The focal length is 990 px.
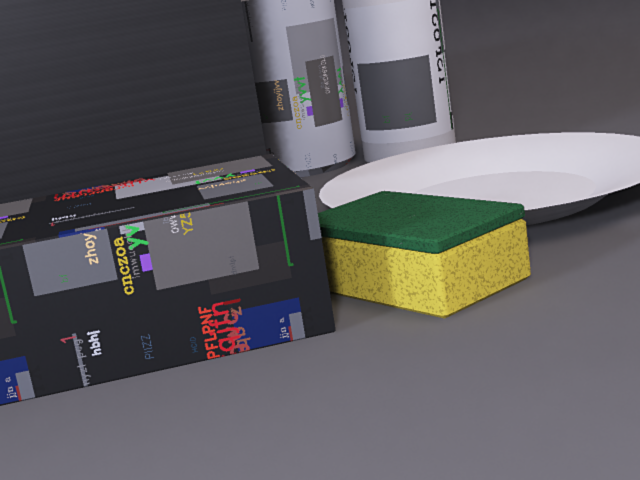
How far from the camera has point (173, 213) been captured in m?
0.37

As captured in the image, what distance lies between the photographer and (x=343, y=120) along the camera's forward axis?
718 millimetres

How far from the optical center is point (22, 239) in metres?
0.37

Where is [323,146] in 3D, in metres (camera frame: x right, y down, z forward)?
(0.002, -0.067, 0.707)

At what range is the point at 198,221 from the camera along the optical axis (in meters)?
0.38

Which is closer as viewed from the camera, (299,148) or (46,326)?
(46,326)

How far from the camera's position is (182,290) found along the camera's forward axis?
14.97 inches

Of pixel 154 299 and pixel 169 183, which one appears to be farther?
pixel 169 183

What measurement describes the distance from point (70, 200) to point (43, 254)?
0.07 meters

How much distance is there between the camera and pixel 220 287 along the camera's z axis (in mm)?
383

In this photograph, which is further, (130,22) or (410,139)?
(410,139)

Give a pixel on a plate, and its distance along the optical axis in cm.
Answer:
(504, 172), 61.3 cm

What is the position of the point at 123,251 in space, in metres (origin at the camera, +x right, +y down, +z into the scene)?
(-0.074, 0.004, 0.372)

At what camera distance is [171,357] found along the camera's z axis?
1.264 ft

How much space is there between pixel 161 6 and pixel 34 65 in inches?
2.89

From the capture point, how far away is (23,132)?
51.5 centimetres

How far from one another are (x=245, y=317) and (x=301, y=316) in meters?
0.02

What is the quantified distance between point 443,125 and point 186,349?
37.8 centimetres
